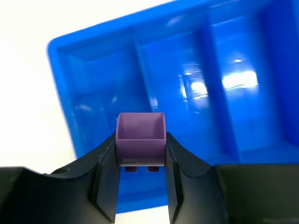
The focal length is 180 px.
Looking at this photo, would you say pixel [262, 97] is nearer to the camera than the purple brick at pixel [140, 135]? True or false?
False
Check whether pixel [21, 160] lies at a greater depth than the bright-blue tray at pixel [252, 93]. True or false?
True
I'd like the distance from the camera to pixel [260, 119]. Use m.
Somewhere near 0.248 meters.
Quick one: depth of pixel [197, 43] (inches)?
9.7 inches or so.
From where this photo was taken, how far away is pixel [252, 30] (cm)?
Close to 23.7 centimeters.
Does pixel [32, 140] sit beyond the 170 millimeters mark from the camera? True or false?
True
